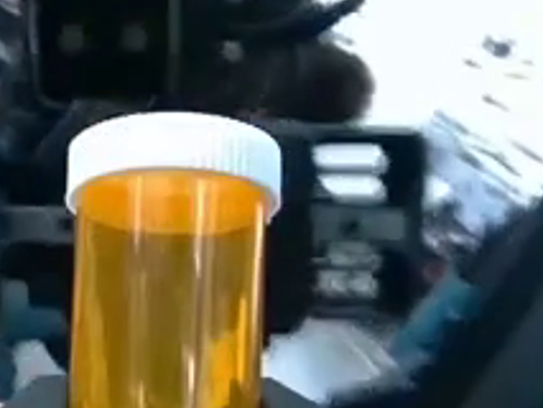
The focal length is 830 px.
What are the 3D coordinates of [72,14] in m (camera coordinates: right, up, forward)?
(-0.059, 0.056, 0.242)

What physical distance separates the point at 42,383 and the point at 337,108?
0.198 meters

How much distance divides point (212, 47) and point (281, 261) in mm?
70

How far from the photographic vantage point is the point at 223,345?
9.3cm

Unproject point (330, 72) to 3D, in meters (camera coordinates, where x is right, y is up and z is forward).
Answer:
(0.017, 0.042, 0.283)

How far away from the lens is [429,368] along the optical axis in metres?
0.623

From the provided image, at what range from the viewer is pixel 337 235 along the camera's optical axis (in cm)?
26.6

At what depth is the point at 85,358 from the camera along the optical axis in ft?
0.302

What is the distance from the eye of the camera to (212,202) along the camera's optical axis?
0.098 m

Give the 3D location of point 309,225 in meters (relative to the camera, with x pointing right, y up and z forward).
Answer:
(0.011, -0.007, 0.266)

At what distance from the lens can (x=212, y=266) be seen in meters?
0.095

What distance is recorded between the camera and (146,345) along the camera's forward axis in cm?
9.1

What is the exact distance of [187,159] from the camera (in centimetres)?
9.8

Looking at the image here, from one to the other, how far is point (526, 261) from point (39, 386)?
1.843ft

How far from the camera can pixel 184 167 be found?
0.321ft
